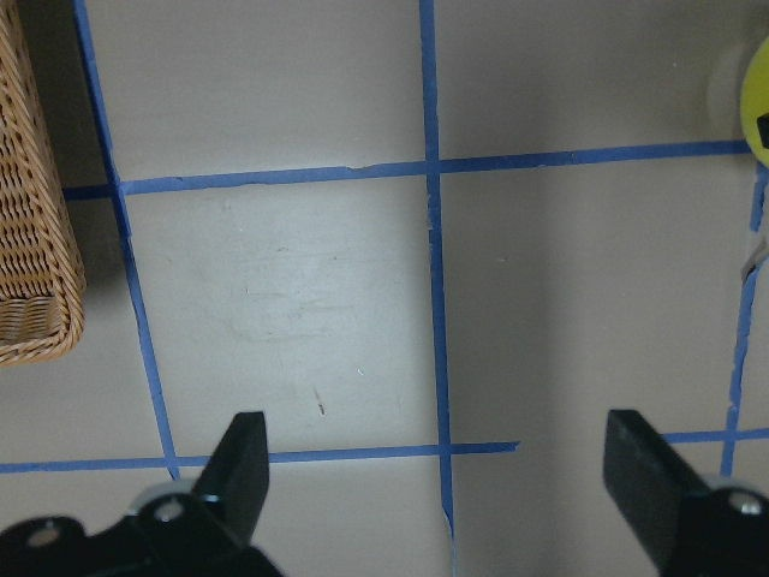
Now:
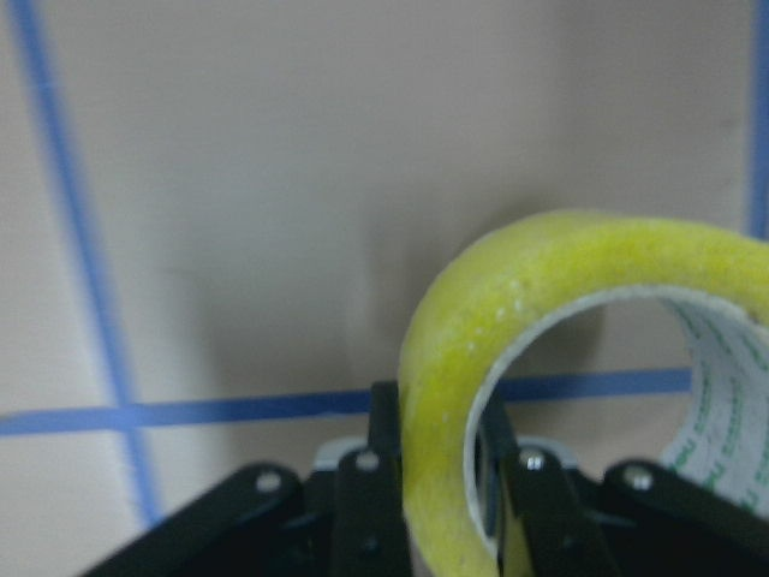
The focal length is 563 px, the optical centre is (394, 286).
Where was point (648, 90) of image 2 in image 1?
out of view
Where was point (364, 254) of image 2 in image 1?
[593, 76]
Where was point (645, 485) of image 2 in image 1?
on the gripper
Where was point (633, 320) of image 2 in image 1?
[725, 113]
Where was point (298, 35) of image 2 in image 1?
out of view
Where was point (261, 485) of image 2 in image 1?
on the gripper
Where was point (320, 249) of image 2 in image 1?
[572, 73]
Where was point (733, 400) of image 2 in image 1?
out of view
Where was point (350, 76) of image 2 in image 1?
out of view
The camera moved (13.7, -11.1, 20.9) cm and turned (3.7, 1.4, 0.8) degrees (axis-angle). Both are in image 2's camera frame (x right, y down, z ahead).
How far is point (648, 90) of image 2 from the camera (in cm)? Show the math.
Same point in image 1: out of view, so can't triangulate
Depth ≈ 18.0 cm
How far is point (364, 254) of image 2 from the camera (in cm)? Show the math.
Same point in image 1: (593, 76)
Lens distortion: small
With the camera's turn undone = (593, 76) rotated by (-3.7, -1.4, -0.8) degrees = (571, 115)
Shift in x = 571 - 364 = 207 px
Pixels from centre = 571 - 394 = 177 px
Depth = (focal length · move right - pixels from centre · move ahead) / shift = (563 · 13.7 - 177 · 20.9) / 207 = (7713.1 - 3699.3) / 207 = 4013.8 / 207 = 19.4 cm
